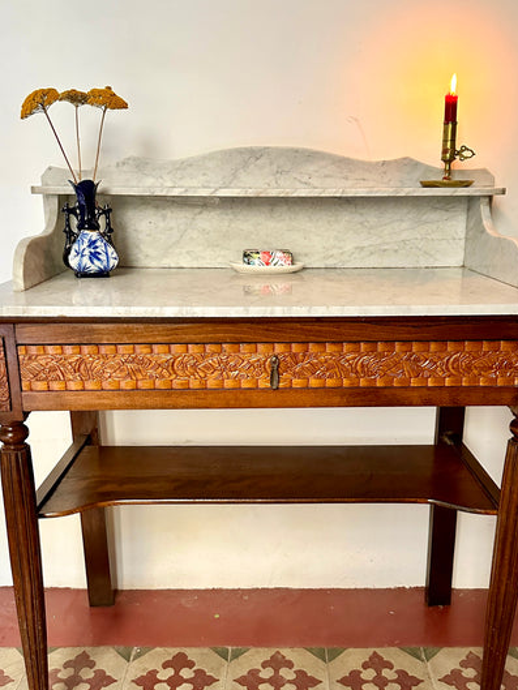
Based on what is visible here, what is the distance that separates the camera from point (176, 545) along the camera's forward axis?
2135 mm

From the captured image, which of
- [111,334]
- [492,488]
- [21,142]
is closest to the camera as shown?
[111,334]

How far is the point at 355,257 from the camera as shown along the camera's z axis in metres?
1.88

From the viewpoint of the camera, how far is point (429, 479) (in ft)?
5.47

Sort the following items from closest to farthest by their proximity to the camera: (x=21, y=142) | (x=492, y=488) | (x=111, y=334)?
(x=111, y=334)
(x=492, y=488)
(x=21, y=142)

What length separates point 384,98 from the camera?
183 centimetres

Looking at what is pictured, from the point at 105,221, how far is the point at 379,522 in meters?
1.30

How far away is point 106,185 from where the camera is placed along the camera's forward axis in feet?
5.74

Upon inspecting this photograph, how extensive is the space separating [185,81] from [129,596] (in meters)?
1.64

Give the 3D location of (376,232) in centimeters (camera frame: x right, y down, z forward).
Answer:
(34, -33, 186)

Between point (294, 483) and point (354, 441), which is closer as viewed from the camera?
point (294, 483)

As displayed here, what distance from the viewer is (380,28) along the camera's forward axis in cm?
180

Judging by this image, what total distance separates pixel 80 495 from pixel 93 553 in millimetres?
538

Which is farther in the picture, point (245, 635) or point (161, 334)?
point (245, 635)

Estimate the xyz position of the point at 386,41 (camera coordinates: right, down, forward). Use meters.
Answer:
(0.36, -0.85, 1.81)

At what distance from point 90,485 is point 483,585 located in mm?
1404

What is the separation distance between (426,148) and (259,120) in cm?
49

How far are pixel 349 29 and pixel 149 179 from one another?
0.70 metres

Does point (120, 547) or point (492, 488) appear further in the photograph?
point (120, 547)

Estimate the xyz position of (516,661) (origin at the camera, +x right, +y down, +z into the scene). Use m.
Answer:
(0.75, 0.93, 1.80)

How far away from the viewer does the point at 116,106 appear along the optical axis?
1594 mm

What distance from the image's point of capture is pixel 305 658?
5.99 feet

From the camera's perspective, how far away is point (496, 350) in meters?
1.35
